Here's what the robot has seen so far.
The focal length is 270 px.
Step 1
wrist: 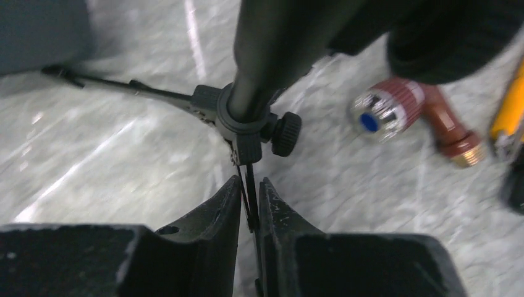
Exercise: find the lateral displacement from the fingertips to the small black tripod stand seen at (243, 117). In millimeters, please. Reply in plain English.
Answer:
Around 1 millimeter left.
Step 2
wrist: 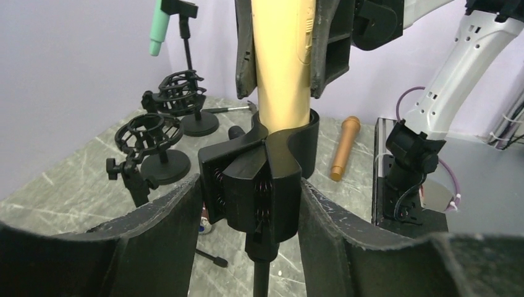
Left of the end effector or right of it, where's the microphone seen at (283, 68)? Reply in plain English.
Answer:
Right for the microphone seen at (283, 68).
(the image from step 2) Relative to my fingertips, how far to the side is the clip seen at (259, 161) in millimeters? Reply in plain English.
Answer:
It's 5 millimeters right.
